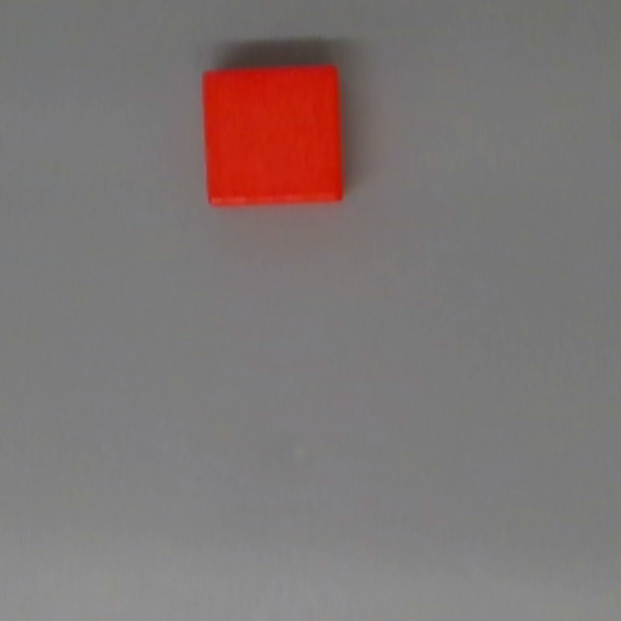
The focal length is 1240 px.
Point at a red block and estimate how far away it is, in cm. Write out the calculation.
Location: (268, 117)
Endpoints: (205, 139), (339, 133)
Apparent size = √((339 - 205)² + (139 - 133)²) = 134 px
True size ≈ 4.4 cm
Depth = focal length · true size / apparent size = 1240 · 4.4 / 134 = 40.7 cm
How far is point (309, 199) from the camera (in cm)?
41.1
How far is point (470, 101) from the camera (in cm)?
42.9
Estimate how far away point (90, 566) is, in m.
0.434
